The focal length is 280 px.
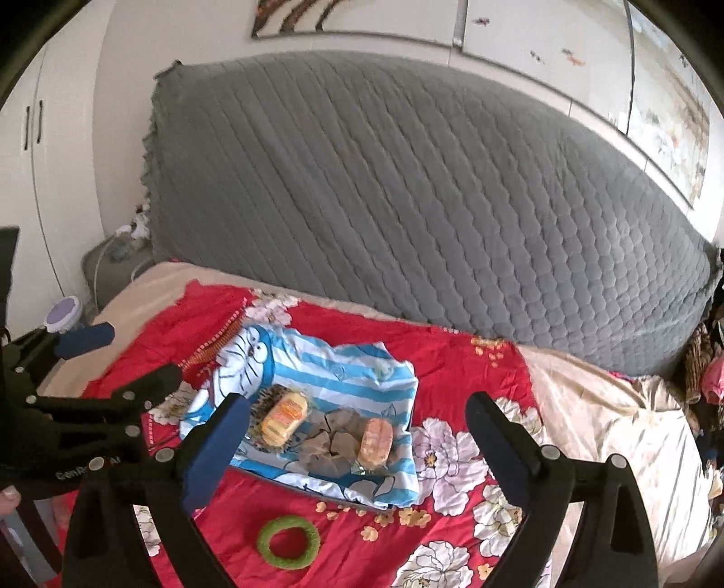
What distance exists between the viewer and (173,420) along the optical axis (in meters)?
0.34

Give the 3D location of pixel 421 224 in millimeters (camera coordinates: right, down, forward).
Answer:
(132, -194, 557)

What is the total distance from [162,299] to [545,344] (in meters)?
0.99

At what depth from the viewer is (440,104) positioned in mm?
428

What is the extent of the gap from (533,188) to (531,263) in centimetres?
17.5

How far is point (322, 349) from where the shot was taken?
46.4 cm

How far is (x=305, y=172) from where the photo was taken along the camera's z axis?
0.54 metres

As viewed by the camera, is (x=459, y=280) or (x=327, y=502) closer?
(x=327, y=502)

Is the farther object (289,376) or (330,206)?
(330,206)

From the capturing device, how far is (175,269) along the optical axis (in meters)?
0.64

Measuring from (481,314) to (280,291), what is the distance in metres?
0.49

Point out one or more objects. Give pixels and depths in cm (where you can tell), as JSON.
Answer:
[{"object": "blue-and-white striped cartoon cloth", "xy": [343, 375], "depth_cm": 44.7}, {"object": "green ring", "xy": [288, 540]}, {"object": "grey-beige scrunchie", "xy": [332, 445], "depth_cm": 33.2}, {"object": "orange wrapped snack", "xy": [375, 441], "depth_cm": 33.1}, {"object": "yellow wrapped snack", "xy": [284, 415], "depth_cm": 34.6}]

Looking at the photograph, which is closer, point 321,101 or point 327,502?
point 327,502

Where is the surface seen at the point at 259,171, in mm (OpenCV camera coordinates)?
(-228, -331, 545)

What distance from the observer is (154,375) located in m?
0.12

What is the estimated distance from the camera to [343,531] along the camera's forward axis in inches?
10.80

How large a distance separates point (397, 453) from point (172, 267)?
72.5cm

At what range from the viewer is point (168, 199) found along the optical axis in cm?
59.6
